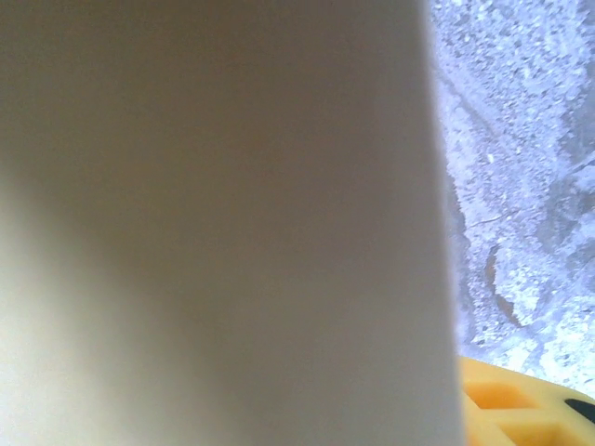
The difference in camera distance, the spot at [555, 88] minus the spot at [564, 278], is -25 millimetres.
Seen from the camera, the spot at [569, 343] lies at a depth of 148 millimetres.
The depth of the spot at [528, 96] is 112 millimetres.
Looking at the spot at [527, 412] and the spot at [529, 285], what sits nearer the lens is the spot at [527, 412].
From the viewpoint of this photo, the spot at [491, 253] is 131 millimetres away.
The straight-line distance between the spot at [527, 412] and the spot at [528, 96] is 95 millimetres.
